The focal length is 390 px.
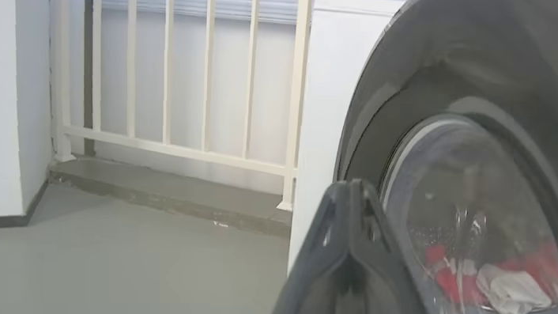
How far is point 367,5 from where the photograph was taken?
44.5 cm

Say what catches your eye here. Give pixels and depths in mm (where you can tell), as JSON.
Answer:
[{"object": "cream railing", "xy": [172, 45], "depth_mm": 1406}, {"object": "door glass", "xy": [495, 286]}]

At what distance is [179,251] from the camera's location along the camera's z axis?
1291 mm

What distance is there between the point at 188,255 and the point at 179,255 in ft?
0.088

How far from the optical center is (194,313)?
39.99 inches

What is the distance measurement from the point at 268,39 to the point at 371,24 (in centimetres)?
86.0

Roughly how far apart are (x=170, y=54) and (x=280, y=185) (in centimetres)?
60.2

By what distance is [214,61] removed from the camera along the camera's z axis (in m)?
1.360

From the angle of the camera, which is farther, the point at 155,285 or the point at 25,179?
the point at 25,179

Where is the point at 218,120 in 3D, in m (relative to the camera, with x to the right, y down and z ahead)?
(-0.204, -0.127, 1.411)

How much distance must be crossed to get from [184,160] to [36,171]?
1.561 ft

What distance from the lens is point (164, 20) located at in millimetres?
1391

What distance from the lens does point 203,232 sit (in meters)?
1.400

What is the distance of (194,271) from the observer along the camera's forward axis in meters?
1.188

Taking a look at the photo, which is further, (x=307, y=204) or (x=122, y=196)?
(x=122, y=196)

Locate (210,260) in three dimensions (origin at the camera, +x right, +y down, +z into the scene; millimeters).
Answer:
(-195, 305, 1247)

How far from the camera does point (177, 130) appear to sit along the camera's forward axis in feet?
4.876

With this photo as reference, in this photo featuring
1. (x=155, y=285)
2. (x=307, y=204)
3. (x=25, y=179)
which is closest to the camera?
(x=307, y=204)
